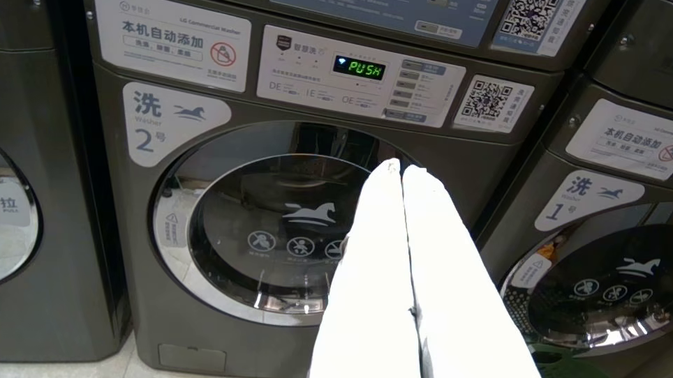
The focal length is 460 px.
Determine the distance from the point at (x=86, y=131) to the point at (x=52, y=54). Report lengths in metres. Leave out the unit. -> 0.152
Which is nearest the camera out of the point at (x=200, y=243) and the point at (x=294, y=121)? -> point at (x=294, y=121)
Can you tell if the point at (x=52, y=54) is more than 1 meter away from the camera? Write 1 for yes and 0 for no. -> 0
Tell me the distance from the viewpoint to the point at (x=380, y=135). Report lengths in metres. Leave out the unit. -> 0.718
